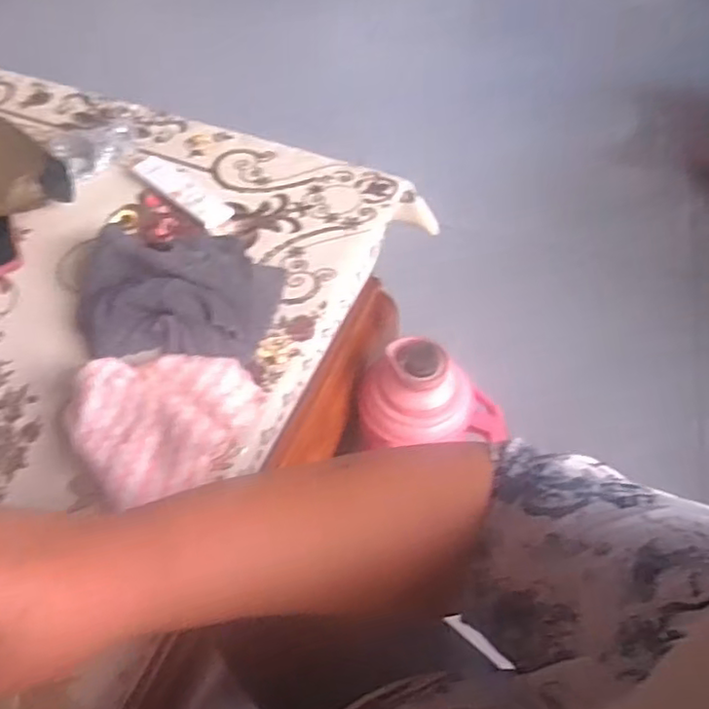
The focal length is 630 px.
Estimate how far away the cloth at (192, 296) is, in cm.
62.1
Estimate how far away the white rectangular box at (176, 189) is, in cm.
72.9
